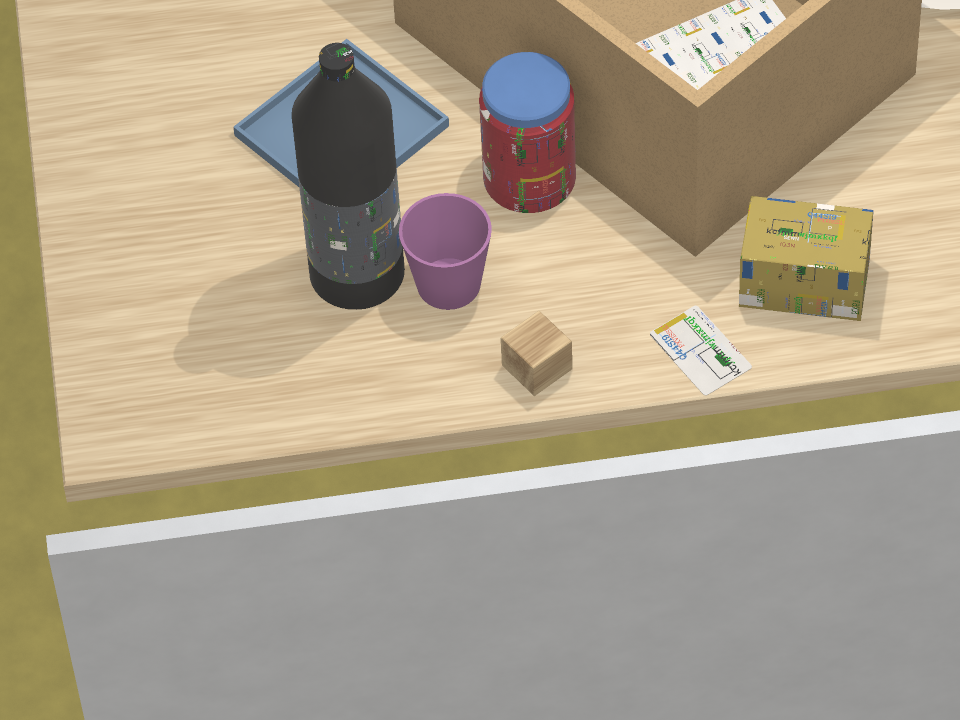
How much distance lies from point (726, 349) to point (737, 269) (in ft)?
0.298

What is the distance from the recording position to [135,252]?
12.405 feet

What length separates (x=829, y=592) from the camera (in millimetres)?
3654

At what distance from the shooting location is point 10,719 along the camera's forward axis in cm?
454.9

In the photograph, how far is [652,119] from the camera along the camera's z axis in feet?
11.989

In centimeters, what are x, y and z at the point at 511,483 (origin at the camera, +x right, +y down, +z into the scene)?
(2.7, 10.4, 345.2)

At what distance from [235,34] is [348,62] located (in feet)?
1.465

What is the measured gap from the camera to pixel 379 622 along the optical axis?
3.587 metres

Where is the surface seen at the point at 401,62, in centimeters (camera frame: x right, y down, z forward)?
(-7.5, -28.4, 390.1)

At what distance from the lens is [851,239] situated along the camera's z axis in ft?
12.037

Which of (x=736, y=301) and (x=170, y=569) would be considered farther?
(x=736, y=301)

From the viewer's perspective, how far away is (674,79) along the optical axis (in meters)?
3.596

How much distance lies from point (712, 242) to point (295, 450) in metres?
0.439

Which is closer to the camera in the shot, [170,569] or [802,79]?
[170,569]

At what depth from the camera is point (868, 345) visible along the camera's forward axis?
3.694 meters

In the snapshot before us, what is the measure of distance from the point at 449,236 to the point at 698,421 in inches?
41.83
